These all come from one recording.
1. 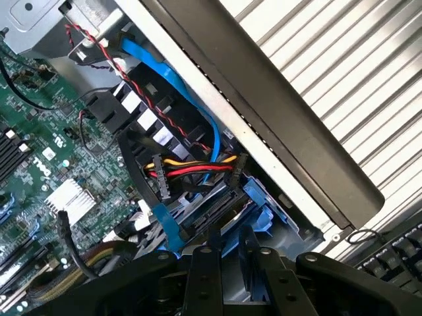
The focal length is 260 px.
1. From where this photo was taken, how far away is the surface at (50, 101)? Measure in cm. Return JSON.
{"estimate_cm": 30.7}
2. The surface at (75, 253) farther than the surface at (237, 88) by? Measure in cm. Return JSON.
{"estimate_cm": 8.5}
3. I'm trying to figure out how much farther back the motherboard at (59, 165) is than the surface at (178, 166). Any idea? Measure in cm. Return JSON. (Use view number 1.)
{"estimate_cm": 17.5}
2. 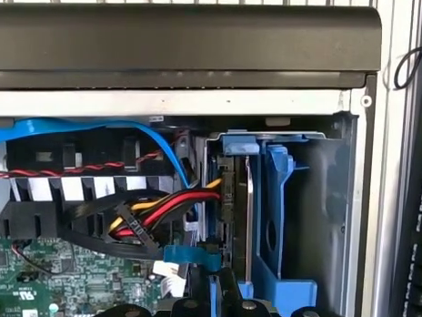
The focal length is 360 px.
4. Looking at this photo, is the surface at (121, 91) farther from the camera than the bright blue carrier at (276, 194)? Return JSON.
{"estimate": false}
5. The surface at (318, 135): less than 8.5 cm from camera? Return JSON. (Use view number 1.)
{"estimate": false}
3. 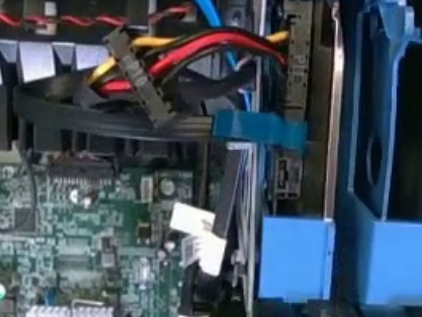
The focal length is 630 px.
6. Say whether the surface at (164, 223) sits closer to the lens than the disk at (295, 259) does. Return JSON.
{"estimate": false}
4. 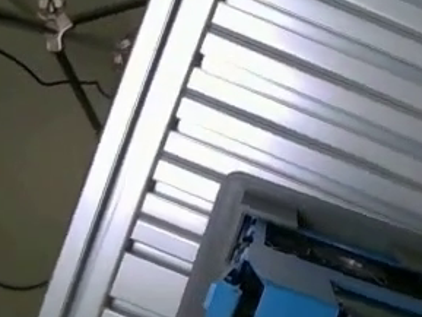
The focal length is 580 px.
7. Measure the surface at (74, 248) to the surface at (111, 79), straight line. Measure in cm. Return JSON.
{"estimate_cm": 83.7}
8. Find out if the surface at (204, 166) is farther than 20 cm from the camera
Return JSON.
{"estimate": true}
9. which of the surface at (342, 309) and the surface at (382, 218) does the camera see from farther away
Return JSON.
{"estimate": "surface at (382, 218)"}
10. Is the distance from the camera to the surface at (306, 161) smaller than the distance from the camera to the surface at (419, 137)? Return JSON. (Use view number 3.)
{"estimate": true}
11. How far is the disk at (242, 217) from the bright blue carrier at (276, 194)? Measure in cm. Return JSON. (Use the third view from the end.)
{"estimate_cm": 3.5}
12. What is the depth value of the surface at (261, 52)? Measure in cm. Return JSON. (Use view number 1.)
{"estimate_cm": 15.9}
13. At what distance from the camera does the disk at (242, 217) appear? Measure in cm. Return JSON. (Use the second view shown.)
{"estimate_cm": 18.3}
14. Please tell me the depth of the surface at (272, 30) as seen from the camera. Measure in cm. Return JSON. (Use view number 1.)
{"estimate_cm": 32.1}
